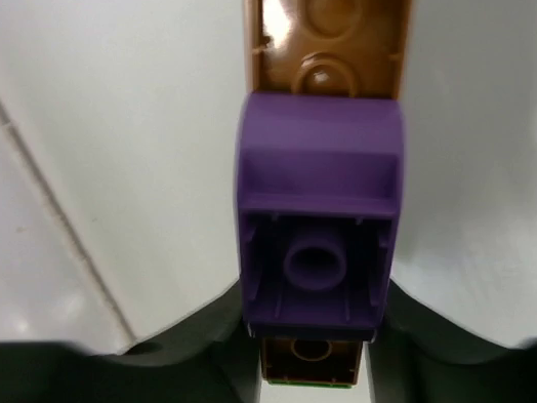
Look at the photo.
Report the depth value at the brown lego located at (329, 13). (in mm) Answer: Looks like 76mm.
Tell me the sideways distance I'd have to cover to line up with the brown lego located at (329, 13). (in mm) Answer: My estimate is 4mm right.
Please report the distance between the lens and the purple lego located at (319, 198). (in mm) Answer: I'd say 77mm.
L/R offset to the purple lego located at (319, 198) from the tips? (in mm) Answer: Roughly 2mm right.
